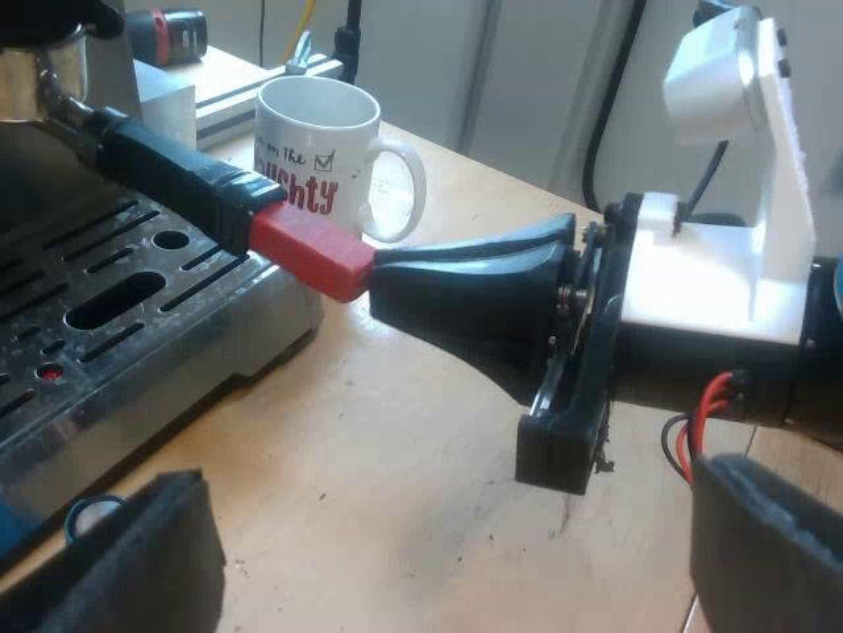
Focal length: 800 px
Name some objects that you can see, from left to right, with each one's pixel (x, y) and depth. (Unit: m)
- silver espresso machine: [120, 317]; 0.384 m
- white mug: [319, 139]; 0.501 m

